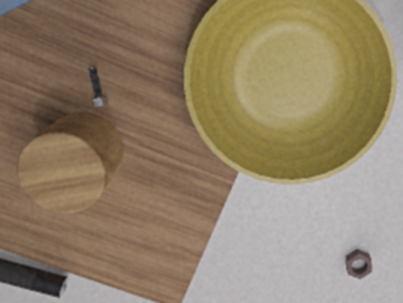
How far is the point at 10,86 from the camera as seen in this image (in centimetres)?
35.5

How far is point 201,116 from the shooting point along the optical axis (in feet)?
1.064

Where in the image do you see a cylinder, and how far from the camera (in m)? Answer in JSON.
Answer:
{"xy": [70, 163], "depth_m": 0.316}

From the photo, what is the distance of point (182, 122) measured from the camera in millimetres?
352

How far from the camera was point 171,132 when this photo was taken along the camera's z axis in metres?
0.354

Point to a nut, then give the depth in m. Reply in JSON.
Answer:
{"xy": [360, 270], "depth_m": 0.367}

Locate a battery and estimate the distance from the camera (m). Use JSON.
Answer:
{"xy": [23, 276], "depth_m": 0.379}

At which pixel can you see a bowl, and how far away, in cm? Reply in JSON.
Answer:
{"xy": [291, 79], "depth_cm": 33.3}

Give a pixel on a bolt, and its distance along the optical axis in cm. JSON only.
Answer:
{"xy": [96, 89], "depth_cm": 34.5}

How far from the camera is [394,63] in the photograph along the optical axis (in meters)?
0.301

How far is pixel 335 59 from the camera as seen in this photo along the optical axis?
32.7 cm

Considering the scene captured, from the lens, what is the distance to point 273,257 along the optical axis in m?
0.374
